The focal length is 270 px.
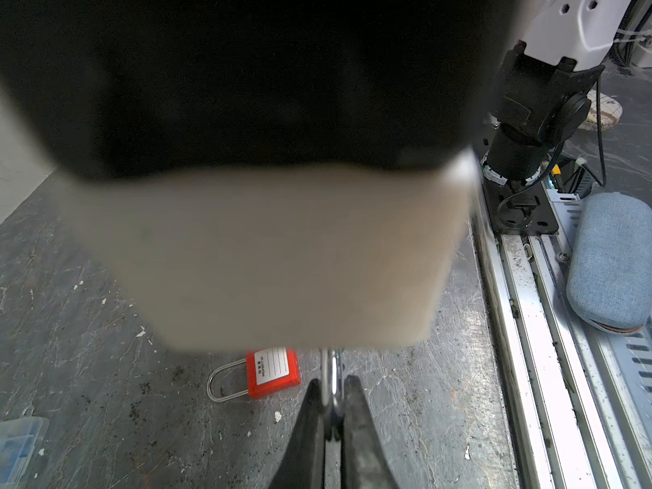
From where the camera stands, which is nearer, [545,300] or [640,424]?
[640,424]

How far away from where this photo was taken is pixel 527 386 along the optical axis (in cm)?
24.4

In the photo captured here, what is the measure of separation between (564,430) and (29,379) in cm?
51.3

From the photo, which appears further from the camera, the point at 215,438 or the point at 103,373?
the point at 103,373

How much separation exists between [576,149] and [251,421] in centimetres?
52.4

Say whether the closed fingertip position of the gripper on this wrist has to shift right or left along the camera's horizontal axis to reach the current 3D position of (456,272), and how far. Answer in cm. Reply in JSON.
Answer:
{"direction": "right", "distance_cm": 14.7}

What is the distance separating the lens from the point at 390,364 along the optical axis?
0.267 m

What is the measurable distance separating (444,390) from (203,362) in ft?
0.777

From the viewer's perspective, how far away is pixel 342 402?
7.8 cm

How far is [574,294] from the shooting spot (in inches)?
9.96

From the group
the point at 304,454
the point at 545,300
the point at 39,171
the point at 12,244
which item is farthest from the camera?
the point at 39,171

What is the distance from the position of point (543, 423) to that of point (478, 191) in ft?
0.809

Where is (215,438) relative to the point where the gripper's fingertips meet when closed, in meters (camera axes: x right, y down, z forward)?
(-0.100, 0.114, 0.158)

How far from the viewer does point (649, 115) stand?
39.3 centimetres

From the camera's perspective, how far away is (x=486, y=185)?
1.157 ft

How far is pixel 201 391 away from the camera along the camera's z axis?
0.909 feet

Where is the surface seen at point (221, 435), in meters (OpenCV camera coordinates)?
(-0.093, 0.158, 0.256)

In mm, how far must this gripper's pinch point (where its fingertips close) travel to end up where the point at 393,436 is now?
184

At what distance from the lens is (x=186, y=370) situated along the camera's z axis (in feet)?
0.951

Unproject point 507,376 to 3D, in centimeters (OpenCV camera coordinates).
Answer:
(16.6, 11.2, 25.0)

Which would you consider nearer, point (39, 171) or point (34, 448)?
point (34, 448)

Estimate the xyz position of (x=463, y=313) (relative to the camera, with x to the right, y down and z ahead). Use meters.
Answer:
(0.144, 0.066, 0.283)

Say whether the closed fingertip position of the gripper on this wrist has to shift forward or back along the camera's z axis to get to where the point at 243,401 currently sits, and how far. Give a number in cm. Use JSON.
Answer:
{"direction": "forward", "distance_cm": 17.1}

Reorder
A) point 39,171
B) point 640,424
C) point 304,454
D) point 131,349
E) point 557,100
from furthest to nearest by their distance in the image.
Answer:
point 39,171 > point 131,349 > point 557,100 > point 640,424 > point 304,454

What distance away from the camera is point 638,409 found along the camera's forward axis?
222mm

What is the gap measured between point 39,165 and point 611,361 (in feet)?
2.763

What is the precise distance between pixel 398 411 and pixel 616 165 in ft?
1.376
